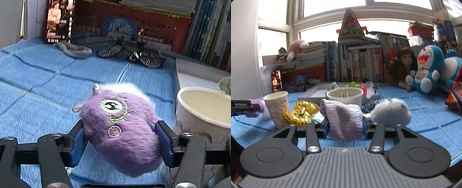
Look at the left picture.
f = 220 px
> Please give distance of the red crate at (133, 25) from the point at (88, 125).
approx. 20.4 in
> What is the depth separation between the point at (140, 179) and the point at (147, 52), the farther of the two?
approx. 14.5 in
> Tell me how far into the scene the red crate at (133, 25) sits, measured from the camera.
approx. 23.8 in
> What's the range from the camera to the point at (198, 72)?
approx. 20.7 in
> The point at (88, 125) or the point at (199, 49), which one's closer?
the point at (88, 125)
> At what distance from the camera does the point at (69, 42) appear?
approx. 22.8 in
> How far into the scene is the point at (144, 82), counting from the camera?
approx. 17.0 in
